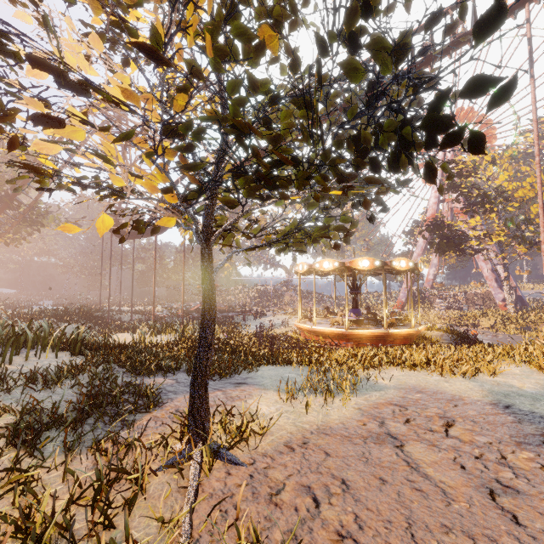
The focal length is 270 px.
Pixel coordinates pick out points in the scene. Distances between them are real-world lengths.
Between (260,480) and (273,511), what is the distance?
452mm

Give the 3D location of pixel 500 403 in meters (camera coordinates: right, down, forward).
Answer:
(4.37, 2.51, 5.21)

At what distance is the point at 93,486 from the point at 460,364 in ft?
27.2

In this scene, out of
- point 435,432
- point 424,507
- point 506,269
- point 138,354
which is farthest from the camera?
point 506,269

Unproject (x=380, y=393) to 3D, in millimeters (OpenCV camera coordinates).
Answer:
(2285, 2554, 5734)

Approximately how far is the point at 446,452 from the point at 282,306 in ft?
169

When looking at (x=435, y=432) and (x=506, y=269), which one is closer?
(x=435, y=432)

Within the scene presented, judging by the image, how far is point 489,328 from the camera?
1099 inches

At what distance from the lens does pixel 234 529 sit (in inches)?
94.6

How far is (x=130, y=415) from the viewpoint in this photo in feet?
14.8

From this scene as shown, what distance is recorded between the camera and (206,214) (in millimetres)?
3465

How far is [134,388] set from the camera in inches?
215

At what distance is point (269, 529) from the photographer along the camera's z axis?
2.42 meters

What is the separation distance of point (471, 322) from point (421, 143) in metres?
35.0

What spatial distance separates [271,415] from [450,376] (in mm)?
4882

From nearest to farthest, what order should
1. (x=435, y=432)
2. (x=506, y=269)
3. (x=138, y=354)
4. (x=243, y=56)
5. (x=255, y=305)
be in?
(x=243, y=56) → (x=435, y=432) → (x=138, y=354) → (x=506, y=269) → (x=255, y=305)

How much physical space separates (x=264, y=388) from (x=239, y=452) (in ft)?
8.07

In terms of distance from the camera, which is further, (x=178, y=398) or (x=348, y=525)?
(x=178, y=398)

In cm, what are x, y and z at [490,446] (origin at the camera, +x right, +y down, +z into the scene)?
(303, 242, 377)

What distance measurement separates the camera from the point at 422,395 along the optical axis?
559cm

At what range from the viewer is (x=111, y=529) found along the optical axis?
2.33 meters

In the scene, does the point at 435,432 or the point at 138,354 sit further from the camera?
the point at 138,354

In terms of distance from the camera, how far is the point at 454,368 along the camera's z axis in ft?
24.9
